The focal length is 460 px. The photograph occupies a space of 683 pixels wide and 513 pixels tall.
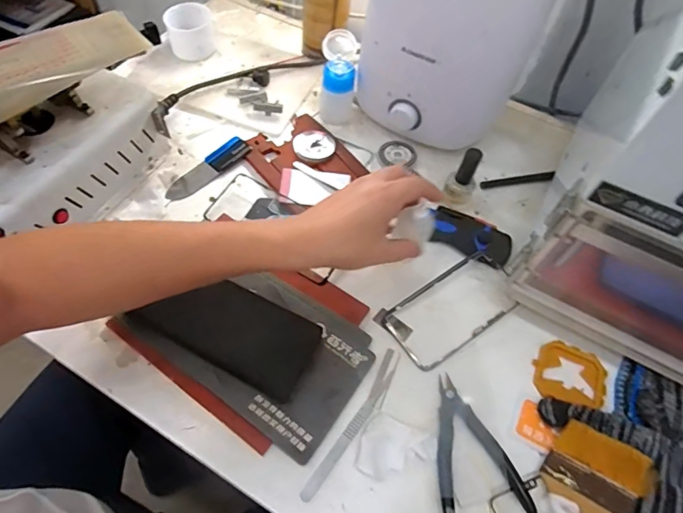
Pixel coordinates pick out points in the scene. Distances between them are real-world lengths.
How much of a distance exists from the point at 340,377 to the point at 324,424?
44 mm

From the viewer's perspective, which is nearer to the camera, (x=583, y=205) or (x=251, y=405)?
(x=583, y=205)

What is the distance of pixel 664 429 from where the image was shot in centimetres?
40.1

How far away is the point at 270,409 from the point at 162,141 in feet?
1.151

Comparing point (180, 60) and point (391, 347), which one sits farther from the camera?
point (180, 60)

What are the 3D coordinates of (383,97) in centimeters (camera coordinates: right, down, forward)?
(4.9, -19.0, 55.4)

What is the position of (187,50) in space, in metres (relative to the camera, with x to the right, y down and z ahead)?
(-0.225, -0.300, 0.649)

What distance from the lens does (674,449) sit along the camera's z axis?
0.388 m

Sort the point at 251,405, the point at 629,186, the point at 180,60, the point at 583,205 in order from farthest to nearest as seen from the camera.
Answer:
the point at 180,60, the point at 251,405, the point at 583,205, the point at 629,186

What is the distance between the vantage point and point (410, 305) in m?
0.472

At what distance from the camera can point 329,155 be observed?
1.837ft

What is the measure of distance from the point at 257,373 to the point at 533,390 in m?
0.256

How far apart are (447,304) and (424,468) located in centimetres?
16.1

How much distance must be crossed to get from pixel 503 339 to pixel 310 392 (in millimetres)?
197

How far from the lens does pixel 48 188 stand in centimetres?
41.7

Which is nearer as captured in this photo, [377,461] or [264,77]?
[377,461]

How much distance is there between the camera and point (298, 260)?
0.367 metres

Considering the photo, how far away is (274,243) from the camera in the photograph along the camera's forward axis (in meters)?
0.358

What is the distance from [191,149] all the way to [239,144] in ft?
0.218

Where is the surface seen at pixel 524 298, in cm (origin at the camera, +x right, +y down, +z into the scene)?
(17.6, 4.1, 45.9)

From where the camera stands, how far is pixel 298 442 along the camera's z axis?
0.385 meters

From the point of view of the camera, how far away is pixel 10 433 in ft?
1.846

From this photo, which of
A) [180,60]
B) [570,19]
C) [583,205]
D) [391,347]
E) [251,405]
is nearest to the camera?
[583,205]
